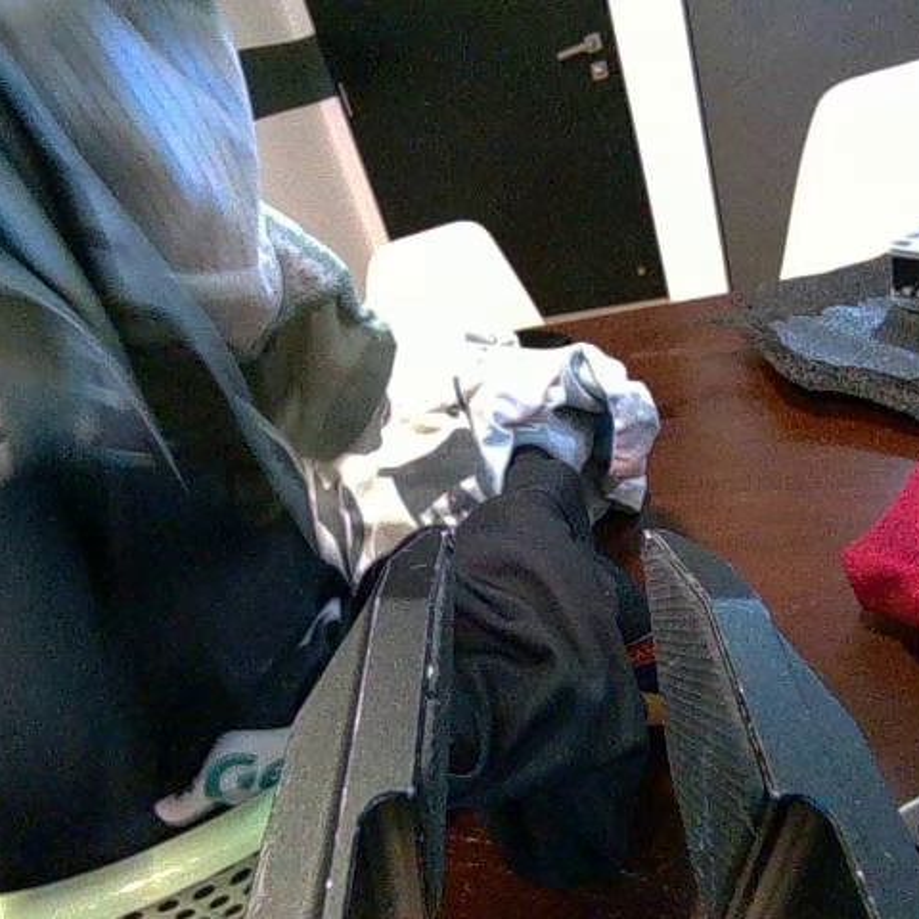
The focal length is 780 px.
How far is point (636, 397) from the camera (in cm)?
35.1
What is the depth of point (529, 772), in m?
0.198
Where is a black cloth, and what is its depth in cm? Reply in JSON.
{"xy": [535, 669], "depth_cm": 20.5}
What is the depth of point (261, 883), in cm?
6.4
